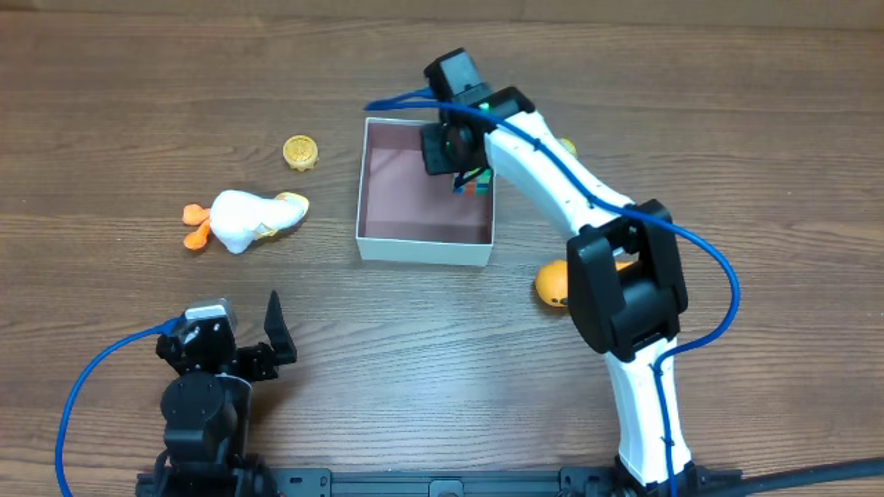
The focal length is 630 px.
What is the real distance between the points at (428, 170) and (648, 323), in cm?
38.5
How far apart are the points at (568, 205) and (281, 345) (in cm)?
36.7
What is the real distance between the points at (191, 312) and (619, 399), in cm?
50.2
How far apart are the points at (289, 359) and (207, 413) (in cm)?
17.5
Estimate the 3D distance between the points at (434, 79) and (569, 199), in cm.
27.0
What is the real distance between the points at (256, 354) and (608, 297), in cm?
38.5
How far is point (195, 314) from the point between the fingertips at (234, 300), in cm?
4.8
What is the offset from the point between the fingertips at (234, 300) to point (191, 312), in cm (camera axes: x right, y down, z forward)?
-4.5, 1.3, -1.9
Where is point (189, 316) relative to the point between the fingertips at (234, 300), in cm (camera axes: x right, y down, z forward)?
-4.5, 1.8, -2.3
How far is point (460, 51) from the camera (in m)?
0.731
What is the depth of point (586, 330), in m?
0.593
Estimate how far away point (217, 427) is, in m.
0.595
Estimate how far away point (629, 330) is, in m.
0.563
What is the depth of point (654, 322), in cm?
57.1
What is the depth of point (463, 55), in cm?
73.1
